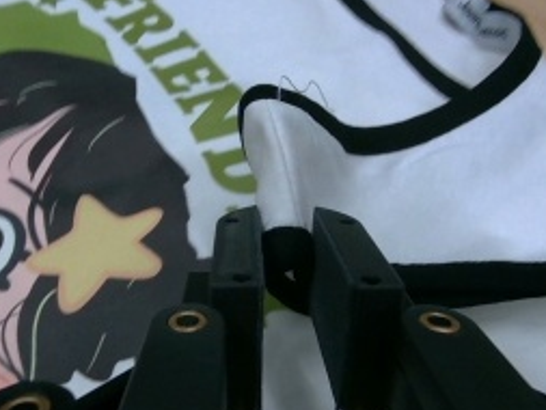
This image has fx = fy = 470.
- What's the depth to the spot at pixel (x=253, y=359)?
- 73 mm
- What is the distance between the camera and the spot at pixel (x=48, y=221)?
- 134 mm
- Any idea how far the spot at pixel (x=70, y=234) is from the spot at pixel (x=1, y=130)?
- 51 mm
